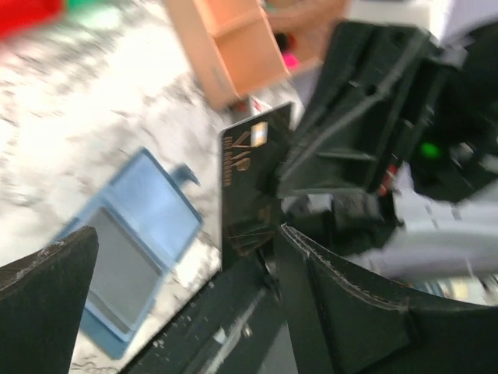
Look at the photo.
Prompt: How far do the arm's fingertips sit from the dark credit card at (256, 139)? A rough figure will do. Don't use digits.
Response: Five centimetres.

